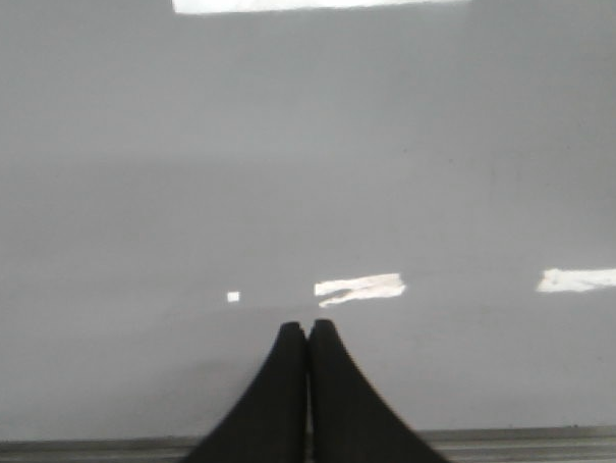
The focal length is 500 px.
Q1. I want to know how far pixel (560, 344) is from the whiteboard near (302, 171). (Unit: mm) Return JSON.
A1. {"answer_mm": 94}

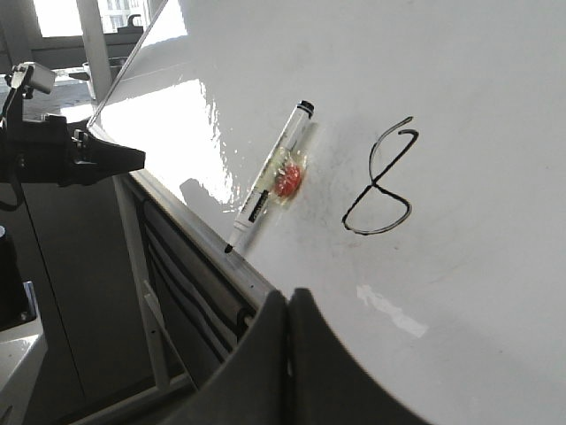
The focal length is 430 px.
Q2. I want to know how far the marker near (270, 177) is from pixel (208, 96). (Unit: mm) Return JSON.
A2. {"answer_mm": 246}

